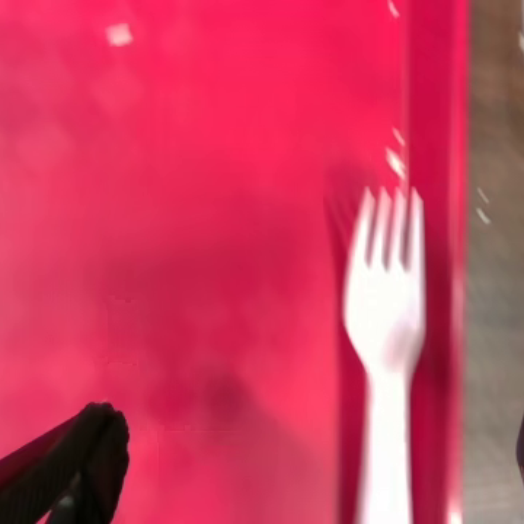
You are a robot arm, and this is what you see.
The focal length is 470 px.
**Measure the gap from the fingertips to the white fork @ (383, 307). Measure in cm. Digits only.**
6.0

